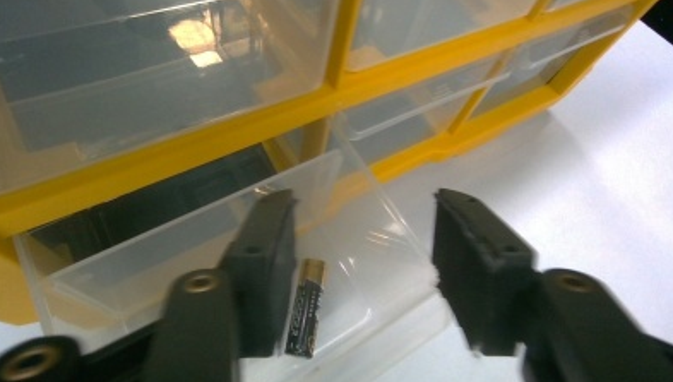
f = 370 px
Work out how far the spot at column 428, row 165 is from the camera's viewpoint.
28.8cm
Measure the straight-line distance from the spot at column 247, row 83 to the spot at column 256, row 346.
8.4cm
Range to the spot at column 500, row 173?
29.8cm
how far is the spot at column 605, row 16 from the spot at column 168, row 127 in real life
26.8cm
